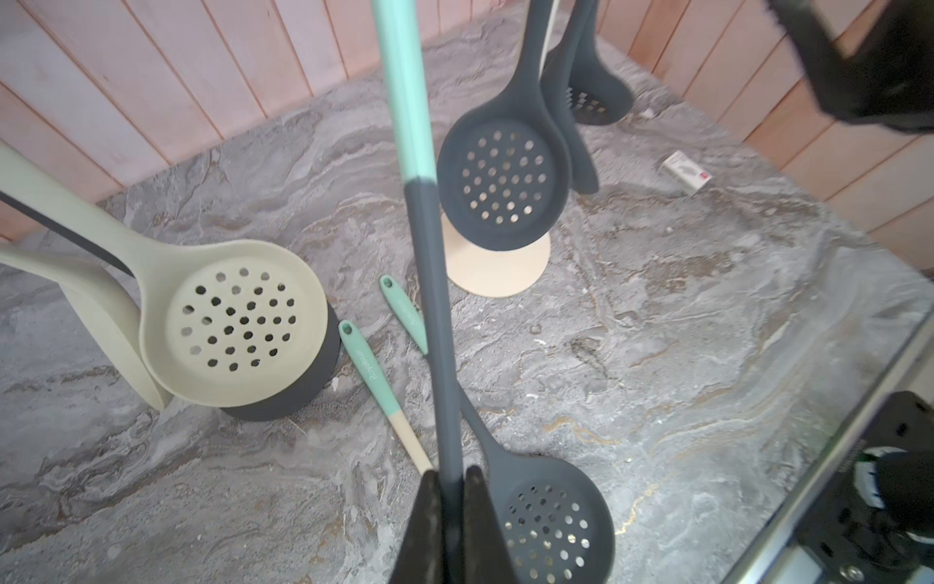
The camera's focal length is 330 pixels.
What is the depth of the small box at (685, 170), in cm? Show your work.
Physical span ≈ 5.6 cm
Opposite edges: (670, 155), (702, 187)
Span in the image = √((702 − 670)² + (187 − 155)²) = 45 px
Distance from the camera = focal length × physical span / span in the image = 330 × 5.6 / 45 = 41.1 cm
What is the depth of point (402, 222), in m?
0.407
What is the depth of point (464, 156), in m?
0.261
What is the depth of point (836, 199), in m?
0.459
